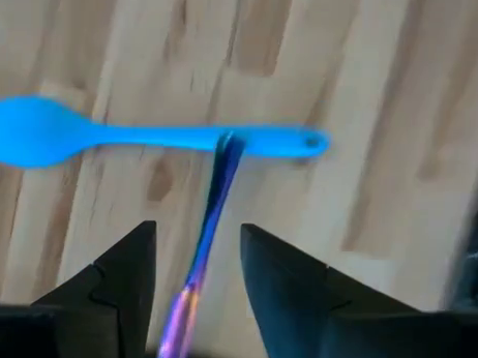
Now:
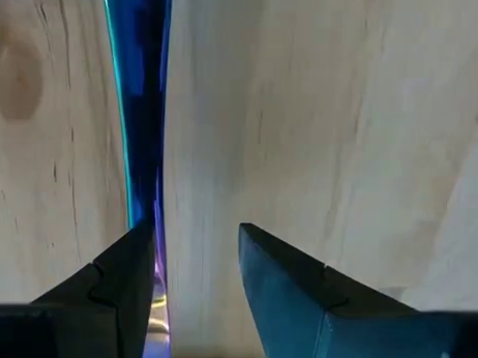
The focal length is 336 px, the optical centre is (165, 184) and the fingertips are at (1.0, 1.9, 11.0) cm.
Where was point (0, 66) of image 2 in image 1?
[154, 179]
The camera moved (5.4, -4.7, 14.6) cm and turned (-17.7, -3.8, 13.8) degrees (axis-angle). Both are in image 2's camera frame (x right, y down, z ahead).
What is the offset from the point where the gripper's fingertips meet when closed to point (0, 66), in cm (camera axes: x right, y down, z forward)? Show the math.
In image 1: (154, 179)
Lens distortion: small
With the camera's turn undone = (154, 179) rotated by (17.7, 3.8, -13.8) degrees = (162, 73)
Shift in x = 162 - 0 = 162 px
Pixels from centre = 162 - 165 = -3 px
Depth = (focal length * move right - pixels from centre * move ahead) / shift = (336 * 5.4 - (-3) * 14.6) / 162 = (1814.4 - (-43.8)) / 162 = 1858.2 / 162 = 11.5 cm
Right of the camera = (x - centre x) * depth / focal length = (0 - 165) * 11.5 / 336 = -5.6 cm
Down from the camera = (y - centre y) * depth / focal length = (66 - 184) * 11.5 / 336 = -4.0 cm
Offset = (right, down, depth) - fingertips = (-5.6, -4.0, 11.5) - (1.0, 1.9, 11.0) = (-6.6, -5.9, 0.5) cm
Would the fingertips close on that exact spot? no
